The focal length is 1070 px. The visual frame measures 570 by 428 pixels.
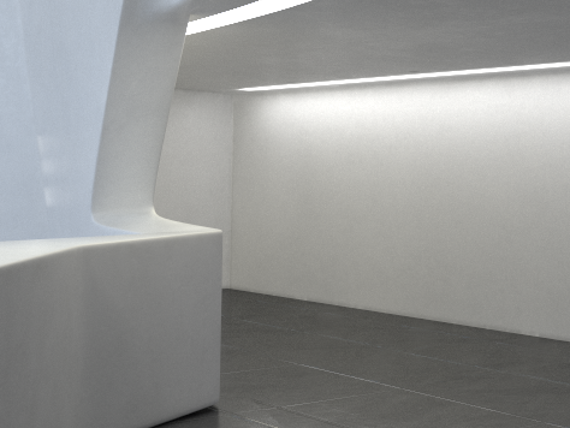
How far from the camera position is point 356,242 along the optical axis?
60.5 feet

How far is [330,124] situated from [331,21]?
7.95m

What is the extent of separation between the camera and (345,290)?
61.2ft

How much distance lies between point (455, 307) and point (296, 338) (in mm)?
3168

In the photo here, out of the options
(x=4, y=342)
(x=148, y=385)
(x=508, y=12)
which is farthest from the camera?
(x=508, y=12)

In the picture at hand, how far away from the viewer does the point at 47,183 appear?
13.8 meters

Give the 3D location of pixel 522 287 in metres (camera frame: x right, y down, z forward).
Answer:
(3.49, 1.09, 15.87)

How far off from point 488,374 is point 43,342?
654 centimetres

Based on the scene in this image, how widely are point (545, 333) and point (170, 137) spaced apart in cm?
808

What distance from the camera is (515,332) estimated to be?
1597 cm

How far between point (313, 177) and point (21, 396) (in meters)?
12.6

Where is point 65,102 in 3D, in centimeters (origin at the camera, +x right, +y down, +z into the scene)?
(-262, -133, 1262)

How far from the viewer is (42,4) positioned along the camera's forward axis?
1307 centimetres

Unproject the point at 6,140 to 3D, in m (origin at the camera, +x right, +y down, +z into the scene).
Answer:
(-3.75, -1.00, 14.20)

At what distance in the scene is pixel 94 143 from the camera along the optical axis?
11.8m

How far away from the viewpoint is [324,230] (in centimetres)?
1906

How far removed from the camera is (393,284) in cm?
1781

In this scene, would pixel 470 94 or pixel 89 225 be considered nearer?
pixel 89 225

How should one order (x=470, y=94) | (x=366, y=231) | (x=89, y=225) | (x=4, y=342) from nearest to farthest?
(x=4, y=342), (x=89, y=225), (x=470, y=94), (x=366, y=231)

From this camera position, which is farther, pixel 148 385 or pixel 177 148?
pixel 177 148

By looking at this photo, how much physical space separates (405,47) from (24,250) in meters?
6.72

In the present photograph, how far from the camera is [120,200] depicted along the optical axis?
39.7 ft

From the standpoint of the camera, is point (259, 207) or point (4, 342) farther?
point (259, 207)
